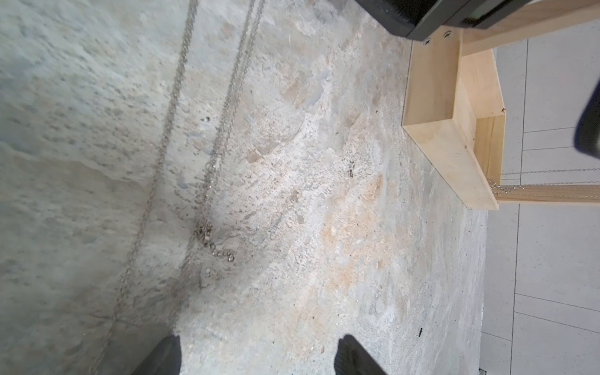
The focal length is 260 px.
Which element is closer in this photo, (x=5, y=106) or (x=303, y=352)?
(x=5, y=106)

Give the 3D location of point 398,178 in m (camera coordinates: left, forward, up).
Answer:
(-0.086, 0.256, 0.007)

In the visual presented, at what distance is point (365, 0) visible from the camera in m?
0.143

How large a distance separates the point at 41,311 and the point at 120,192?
3.6 cm

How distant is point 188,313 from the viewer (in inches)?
3.71

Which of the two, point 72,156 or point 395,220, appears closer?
point 72,156

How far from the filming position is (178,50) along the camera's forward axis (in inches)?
3.58

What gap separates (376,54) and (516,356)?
2.389 feet

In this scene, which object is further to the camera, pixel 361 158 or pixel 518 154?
pixel 518 154

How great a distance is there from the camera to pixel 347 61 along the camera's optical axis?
7.21 inches

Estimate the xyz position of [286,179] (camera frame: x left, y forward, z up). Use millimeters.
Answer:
(8, 138, 4)

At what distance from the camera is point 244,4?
115 millimetres

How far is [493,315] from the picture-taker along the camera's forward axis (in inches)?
26.38

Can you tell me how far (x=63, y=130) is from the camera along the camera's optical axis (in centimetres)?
6.5

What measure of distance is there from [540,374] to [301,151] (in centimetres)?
77.3

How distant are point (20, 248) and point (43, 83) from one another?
42 millimetres

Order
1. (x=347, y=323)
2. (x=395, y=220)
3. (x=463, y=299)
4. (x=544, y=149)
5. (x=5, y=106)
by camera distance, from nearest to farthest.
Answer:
(x=5, y=106) → (x=347, y=323) → (x=395, y=220) → (x=463, y=299) → (x=544, y=149)

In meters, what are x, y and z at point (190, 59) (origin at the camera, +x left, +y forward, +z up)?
(0.041, 0.095, 0.045)

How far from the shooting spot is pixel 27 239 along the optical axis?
5.9 cm

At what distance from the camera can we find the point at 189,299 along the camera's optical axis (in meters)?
0.095

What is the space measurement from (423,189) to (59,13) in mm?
319

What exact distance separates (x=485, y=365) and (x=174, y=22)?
2.811 ft

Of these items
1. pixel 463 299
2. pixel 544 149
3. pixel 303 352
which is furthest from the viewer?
pixel 544 149
